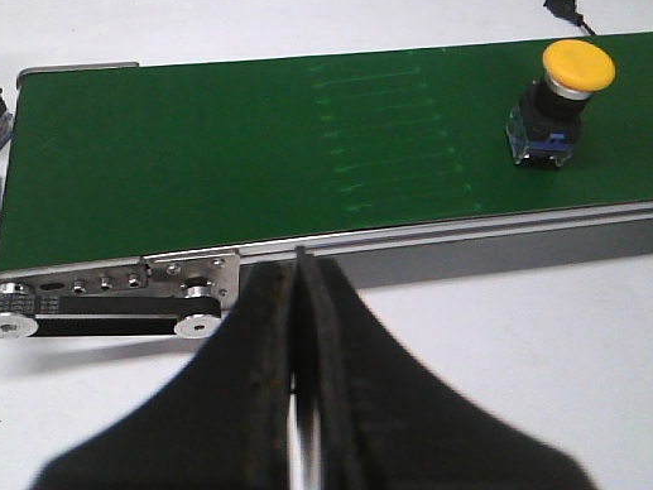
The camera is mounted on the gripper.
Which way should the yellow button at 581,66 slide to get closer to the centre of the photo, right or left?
Left
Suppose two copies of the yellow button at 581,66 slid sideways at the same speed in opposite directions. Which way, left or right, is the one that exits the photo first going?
Right
